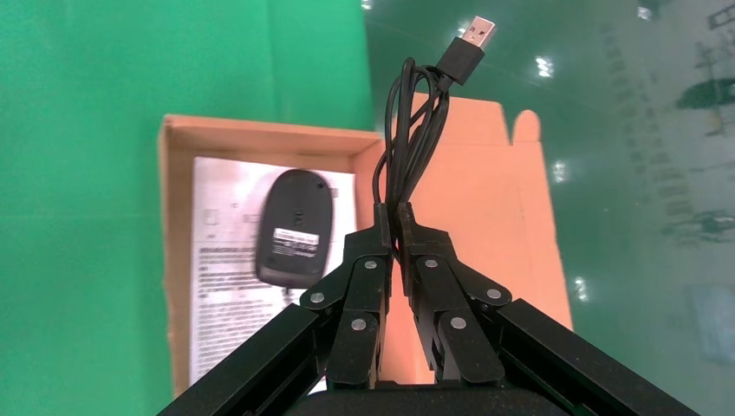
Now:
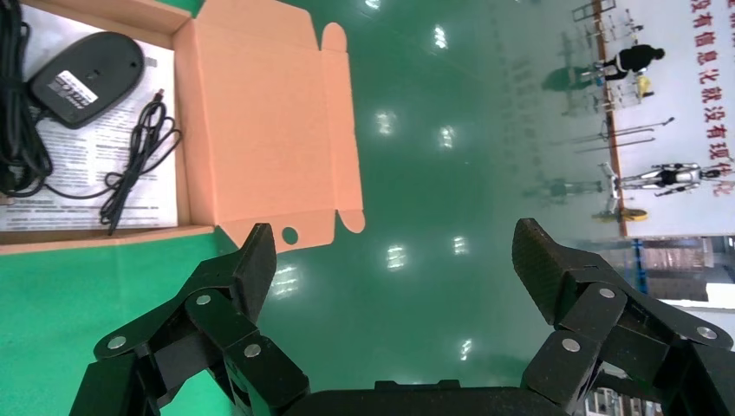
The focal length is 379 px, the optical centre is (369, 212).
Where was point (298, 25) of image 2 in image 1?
[489, 121]
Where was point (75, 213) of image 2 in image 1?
hidden
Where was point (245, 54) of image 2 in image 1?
[438, 169]
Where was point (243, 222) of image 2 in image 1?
hidden
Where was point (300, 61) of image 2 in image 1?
[493, 163]
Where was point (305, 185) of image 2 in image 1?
hidden
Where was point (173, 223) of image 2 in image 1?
hidden
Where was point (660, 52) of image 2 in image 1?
out of view
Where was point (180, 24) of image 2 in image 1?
[366, 146]
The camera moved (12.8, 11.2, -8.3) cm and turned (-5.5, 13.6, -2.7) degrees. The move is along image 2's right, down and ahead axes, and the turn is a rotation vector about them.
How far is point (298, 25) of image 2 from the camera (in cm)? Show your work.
In image 1: (489, 121)
Lens distortion: small
With the camera's turn undone = (489, 121) rotated by (5.5, -13.6, 2.7) degrees = (402, 90)
Parallax in x = 402 − 298 = 104 px
Pixels from centre = 402 − 369 = 33 px
Depth = (focal length × move right − pixels from centre × move ahead) ÷ parallax = (379 × 12.8 − 33 × (-8.3)) ÷ 104 = (4851.2 − (-273.9)) ÷ 104 = 5125.1 ÷ 104 = 49.3 cm
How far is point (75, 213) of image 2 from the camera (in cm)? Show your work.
In image 1: hidden, so can't triangulate
Estimated depth ≈ 36.1 cm
